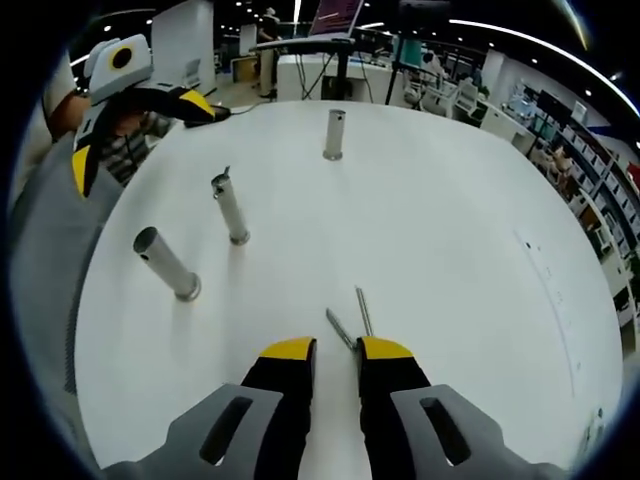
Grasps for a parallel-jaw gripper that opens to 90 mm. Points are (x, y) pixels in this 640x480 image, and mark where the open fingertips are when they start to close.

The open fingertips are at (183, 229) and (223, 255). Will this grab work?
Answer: No

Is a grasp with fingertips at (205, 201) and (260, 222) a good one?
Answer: Yes

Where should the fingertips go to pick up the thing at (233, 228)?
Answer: [[211, 226], [246, 200]]

